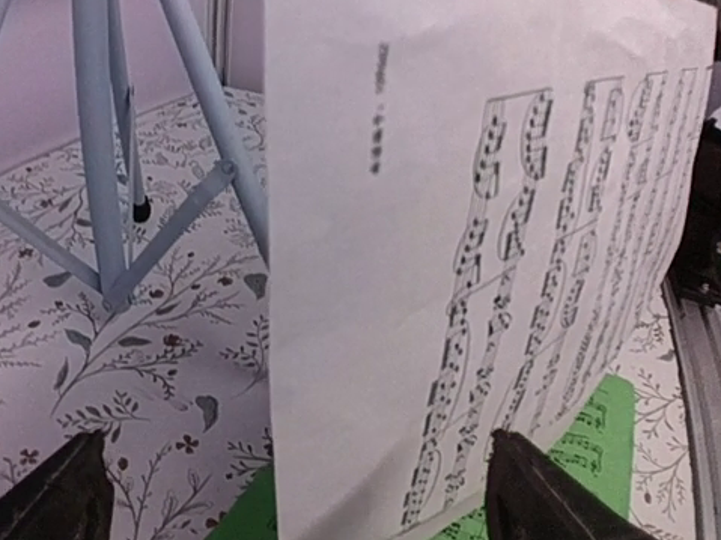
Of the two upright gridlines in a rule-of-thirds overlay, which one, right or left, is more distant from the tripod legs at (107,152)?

right

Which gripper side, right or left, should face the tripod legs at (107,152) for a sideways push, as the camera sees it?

left

